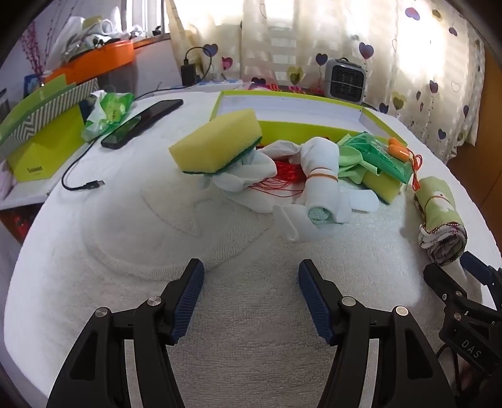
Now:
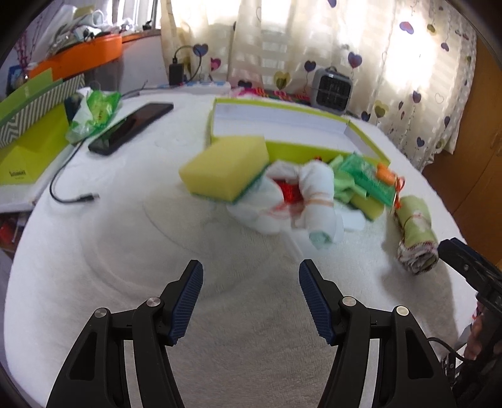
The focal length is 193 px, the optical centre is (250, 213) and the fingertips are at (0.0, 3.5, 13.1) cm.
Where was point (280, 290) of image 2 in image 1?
[271, 274]
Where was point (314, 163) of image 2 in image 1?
[316, 139]
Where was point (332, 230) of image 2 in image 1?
[335, 206]
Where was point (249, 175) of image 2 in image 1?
[236, 147]
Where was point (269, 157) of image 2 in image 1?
[263, 131]
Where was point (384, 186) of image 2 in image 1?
[397, 162]
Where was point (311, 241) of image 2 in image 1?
[310, 220]
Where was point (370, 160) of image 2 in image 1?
[382, 139]
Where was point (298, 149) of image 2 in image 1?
[302, 128]
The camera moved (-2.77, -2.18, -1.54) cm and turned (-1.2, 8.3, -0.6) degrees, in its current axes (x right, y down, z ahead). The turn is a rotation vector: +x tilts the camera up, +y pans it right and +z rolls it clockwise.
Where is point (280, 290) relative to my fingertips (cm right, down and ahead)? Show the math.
In image 1: (271, 274)
Lens distortion: small
Corrected for the turn = (271, 274) rotated by (1.2, -8.3, 0.6) degrees = (242, 269)
Parallax in x = 242 - 280 = -38 px
Pixels from centre = 242 - 250 = -8 px
Depth = (focal length * move right - pixels from centre * move ahead) / parallax = (193 * (-2.77) - (-8) * (-1.54)) / (-38) = (-534.61 - 12.32) / (-38) = -546.93 / (-38) = 14.4 cm
Right of the camera ≈ 2.5 cm
Down from the camera ≈ 6.2 cm
Offset = (right, down, depth) - fingertips = (2.5, 6.2, 14.4) - (0.0, 3.5, 13.1) = (2.5, 2.7, 1.3) cm
Would the fingertips close on that exact spot? no
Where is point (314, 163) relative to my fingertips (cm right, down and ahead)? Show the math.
In image 1: (316, 139)
Lens distortion: small
Corrected for the turn = (316, 139) rotated by (1.2, -8.3, 0.6) degrees = (287, 138)
Parallax in x = 287 - 314 = -27 px
Pixels from centre = 287 - 250 = 37 px
Depth = (focal length * move right - pixels from centre * move ahead) / parallax = (193 * (-2.77) - 37 * (-1.54)) / (-27) = (-534.61 - (-56.98)) / (-27) = -477.63 / (-27) = 17.7 cm
Right of the camera ≈ 6.3 cm
Down from the camera ≈ -4.8 cm
Offset = (right, down, depth) - fingertips = (6.3, -4.8, 17.7) - (0.0, 3.5, 13.1) = (6.3, -8.3, 4.6) cm
Would the fingertips close on that exact spot? no
